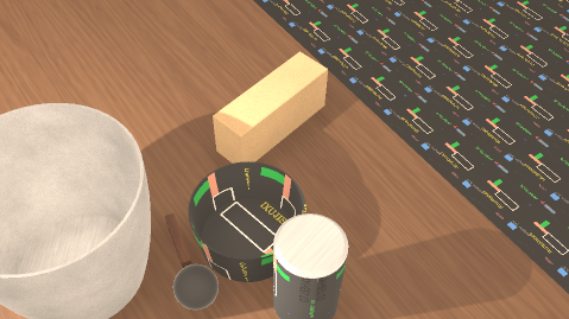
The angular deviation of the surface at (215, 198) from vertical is 7 deg.
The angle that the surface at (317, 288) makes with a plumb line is 0 deg.
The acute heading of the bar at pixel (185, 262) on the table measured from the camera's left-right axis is 67 deg.
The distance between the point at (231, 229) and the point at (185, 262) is 6.6 centimetres.
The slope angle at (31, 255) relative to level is 1 deg.
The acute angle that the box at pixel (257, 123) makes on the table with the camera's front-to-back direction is 42 deg.
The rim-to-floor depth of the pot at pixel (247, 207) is 5.7 centimetres.
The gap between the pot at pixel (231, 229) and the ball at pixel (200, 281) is 0.8 centimetres.
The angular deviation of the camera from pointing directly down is 39 deg.
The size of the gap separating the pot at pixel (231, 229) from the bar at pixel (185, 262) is 1.3 centimetres.
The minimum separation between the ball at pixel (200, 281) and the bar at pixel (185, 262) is 1.6 centimetres.
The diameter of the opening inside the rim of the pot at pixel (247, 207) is 11.8 centimetres.
